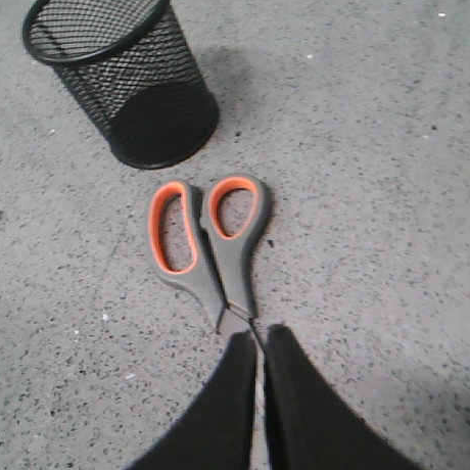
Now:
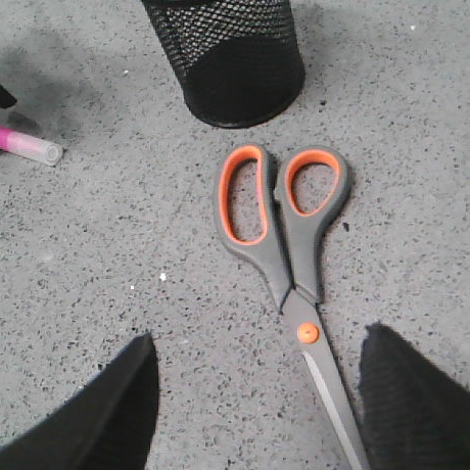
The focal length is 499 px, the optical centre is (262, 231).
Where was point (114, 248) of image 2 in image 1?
[56, 298]
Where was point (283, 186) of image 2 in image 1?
[208, 215]
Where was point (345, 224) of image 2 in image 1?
[270, 241]
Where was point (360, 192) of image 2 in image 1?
[279, 210]
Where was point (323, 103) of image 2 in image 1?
[238, 134]
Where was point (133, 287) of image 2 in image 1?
[77, 332]
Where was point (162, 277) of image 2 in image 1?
[105, 317]
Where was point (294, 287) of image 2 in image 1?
[228, 306]
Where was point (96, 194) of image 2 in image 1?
[34, 249]
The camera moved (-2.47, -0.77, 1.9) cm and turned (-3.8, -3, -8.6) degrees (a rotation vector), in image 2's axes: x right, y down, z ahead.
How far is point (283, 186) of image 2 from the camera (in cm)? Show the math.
Same point in image 1: (208, 215)
Lens distortion: small
Corrected for the turn = (208, 215) rotated by (3.8, 3, 8.6) degrees = (240, 176)
Parallax in x = 240 - 283 = -43 px
Pixels from centre = 240 - 262 = -22 px
Depth = (focal length × move right - pixels from centre × move ahead) / parallax = (499 × (-2.47) - (-22) × 1.9) / (-43) = (-1232.53 - (-41.8)) / (-43) = -1190.73 / (-43) = 27.7 cm
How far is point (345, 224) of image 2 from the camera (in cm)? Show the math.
Same point in image 1: (270, 241)
Lens distortion: small
Corrected for the turn = (270, 241) rotated by (3.8, 3, 8.6) degrees = (297, 211)
Parallax in x = 297 - 345 = -48 px
Pixels from centre = 297 - 262 = 35 px
Depth = (focal length × move right - pixels from centre × move ahead) / parallax = (499 × (-2.47) - 35 × 1.9) / (-48) = (-1232.53 - 66.5) / (-48) = -1299.03 / (-48) = 27.1 cm
